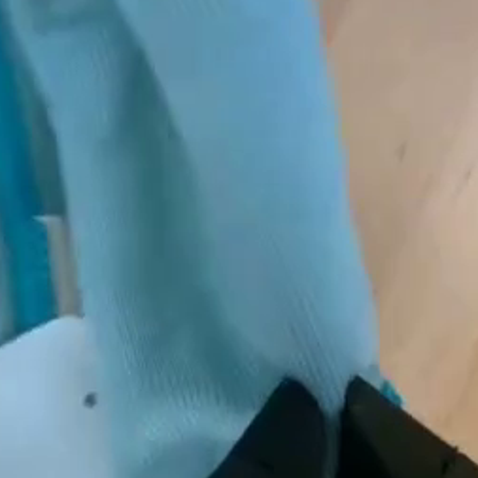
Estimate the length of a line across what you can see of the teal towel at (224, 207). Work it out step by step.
Physical span ≈ 4.8 cm
Edges: (73, 238), (344, 184)
Apparent span = √((344 - 73)² + (238 - 184)²) = 276 px
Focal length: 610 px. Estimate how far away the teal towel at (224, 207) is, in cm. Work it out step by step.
Distance from the camera = focal length × physical span / apparent span = 610 × 4.8 / 276 = 10.6 cm
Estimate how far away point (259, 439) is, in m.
0.08
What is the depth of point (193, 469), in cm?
10.3
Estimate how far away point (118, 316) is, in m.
0.11
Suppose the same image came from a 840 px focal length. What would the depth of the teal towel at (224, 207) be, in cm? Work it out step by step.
Distance from the camera = focal length × physical span / apparent span = 840 × 4.8 / 276 = 14.6 cm
